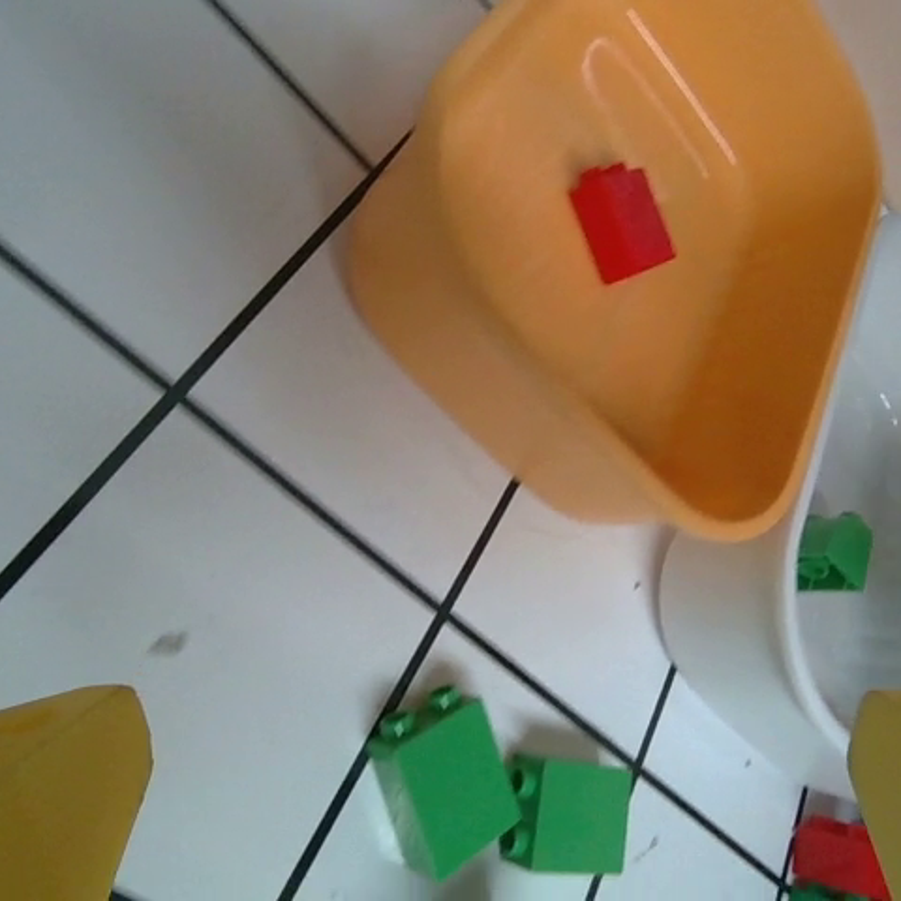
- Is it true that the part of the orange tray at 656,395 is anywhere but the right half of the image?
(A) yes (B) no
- B
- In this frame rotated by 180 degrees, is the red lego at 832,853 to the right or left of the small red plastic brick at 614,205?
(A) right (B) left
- B
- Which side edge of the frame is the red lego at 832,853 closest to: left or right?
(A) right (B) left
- A
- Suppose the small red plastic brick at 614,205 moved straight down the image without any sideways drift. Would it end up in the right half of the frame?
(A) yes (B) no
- A
